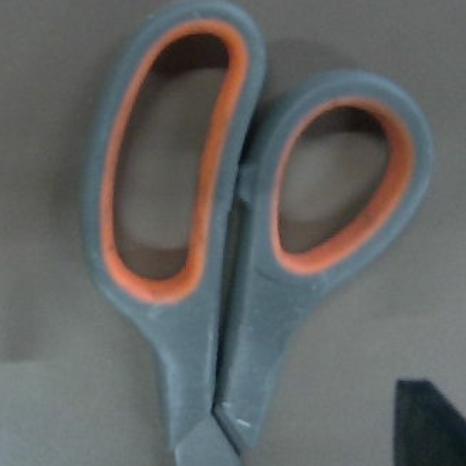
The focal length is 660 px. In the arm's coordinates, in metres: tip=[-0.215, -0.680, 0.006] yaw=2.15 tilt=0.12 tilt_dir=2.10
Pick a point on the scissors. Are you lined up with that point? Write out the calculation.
Scissors: pixel (223, 357)
Spot straight below the gripper: (189, 397)
Offset right in the image ≈ 0.008 m
Offset up in the image ≈ 0.010 m
Image right, in the arm's axes = (cos(yaw), sin(yaw)) = (cos(2.15), sin(2.15)) = (-0.547, 0.837)
Image up, in the arm's axes = (-sin(yaw), cos(yaw)) = (-0.837, -0.547)
Move = offset right · image right + offset up · image up = 0.008 · (-0.547, 0.837) + 0.010 · (-0.837, -0.547) = (-0.013, 0.001) m
Goal = tip + move = (-0.215, -0.680) + (-0.013, 0.001) = (-0.228, -0.679) m
Length of the move = √((-0.013)² + 0.001²) = 0.013 m
Lined up (within 0.02 m)? 0.013 < 0.02, so yes
